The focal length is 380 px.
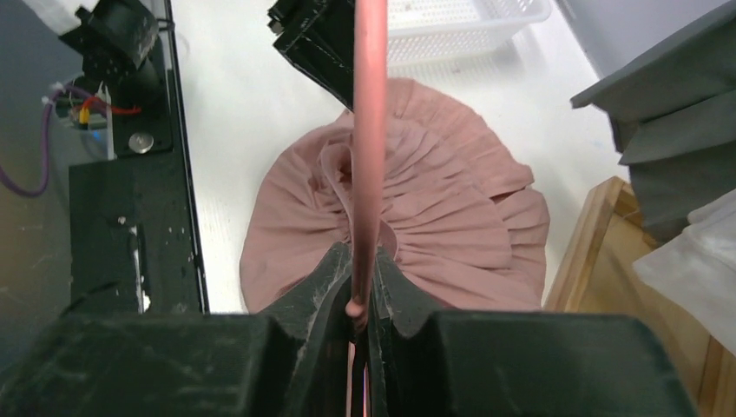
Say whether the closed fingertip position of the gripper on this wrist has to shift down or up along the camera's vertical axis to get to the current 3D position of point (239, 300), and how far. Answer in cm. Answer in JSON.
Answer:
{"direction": "down", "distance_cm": 9.2}

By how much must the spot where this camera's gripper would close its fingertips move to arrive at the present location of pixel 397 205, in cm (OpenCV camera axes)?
(4.1, -2.0, 29.8)

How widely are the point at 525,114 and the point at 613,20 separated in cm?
26.8

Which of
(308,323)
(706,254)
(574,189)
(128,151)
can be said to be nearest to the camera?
(308,323)

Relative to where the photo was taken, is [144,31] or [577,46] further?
[577,46]

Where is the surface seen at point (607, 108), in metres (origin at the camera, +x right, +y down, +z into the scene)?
(0.257, -0.104, 0.392)

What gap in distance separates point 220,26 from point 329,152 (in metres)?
0.320

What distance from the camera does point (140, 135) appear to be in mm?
487

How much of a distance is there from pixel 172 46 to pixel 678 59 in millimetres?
614

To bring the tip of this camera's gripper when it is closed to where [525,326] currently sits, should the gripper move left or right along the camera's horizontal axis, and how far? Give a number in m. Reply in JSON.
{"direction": "right", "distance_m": 0.017}

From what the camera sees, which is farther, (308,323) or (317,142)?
(317,142)

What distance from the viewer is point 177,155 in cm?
49.3

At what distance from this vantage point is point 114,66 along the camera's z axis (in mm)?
412

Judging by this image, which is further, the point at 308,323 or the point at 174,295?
the point at 174,295

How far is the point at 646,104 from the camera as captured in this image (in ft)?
1.209

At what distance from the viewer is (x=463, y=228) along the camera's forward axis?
44.4cm

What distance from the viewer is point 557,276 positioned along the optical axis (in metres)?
0.511

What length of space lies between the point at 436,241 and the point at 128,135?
1.371 feet

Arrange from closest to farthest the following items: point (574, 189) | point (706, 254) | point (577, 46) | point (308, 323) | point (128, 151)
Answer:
point (308, 323)
point (706, 254)
point (128, 151)
point (574, 189)
point (577, 46)

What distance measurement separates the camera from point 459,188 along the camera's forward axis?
0.458 meters

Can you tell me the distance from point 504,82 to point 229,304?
0.545 metres

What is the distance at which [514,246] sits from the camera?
0.496 meters

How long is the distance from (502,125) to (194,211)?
1.551ft

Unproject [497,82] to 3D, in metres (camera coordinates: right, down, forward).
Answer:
(0.223, -0.208, 0.627)

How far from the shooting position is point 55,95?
49.5cm

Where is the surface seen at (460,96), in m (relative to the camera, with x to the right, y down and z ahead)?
(0.154, -0.178, 0.605)

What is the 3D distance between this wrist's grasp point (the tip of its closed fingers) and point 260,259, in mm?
295
